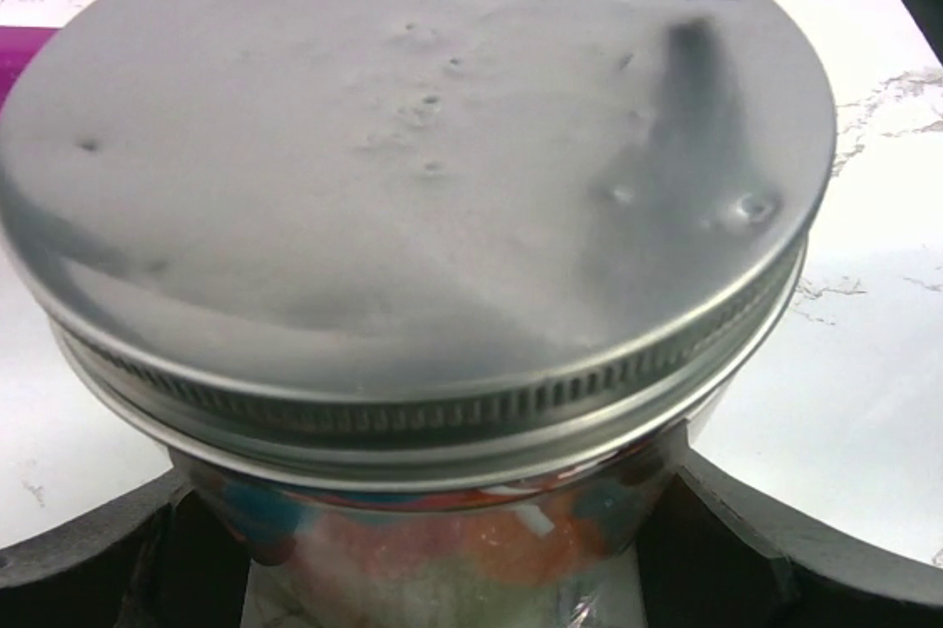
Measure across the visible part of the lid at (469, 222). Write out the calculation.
Physical size ≈ 6.6 cm
Edges: (0, 222), (809, 222)
Size in pixels = 809 - 0 = 809 px
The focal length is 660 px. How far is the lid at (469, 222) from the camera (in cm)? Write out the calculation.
Depth = focal length × physical size / size in pixels = 660 × 6.6 / 809 = 5.4 cm
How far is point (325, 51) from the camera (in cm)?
6.7
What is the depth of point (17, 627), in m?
0.06
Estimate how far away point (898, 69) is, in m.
0.21
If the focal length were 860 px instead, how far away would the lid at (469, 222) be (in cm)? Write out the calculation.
Depth = focal length × physical size / size in pixels = 860 × 6.6 / 809 = 7.0 cm
